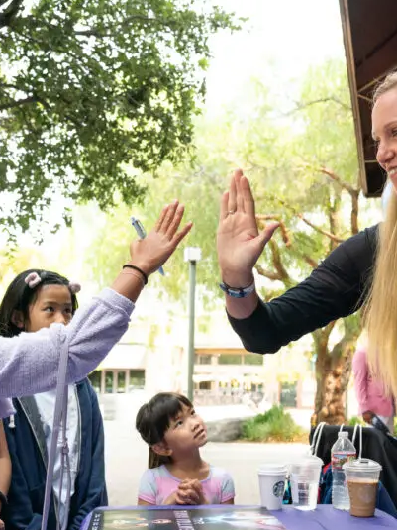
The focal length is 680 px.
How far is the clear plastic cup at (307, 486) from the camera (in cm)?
256.1
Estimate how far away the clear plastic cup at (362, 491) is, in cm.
234.4
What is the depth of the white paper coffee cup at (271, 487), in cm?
245.5
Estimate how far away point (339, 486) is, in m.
2.63
